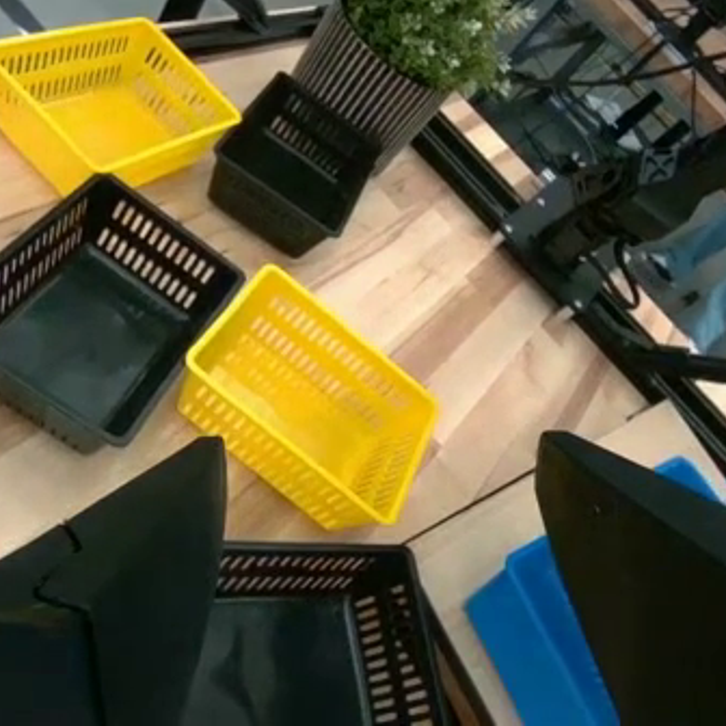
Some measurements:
(1) Going by the picture, should the black basket at (72, 323) be shifted right or left to make it more off-centre?
[A] left
[B] right
Solution: A
(2) From the point of view of a person staring straight into this camera, is the black basket at (72, 323) toward their left or right?
[A] right
[B] left
Solution: A
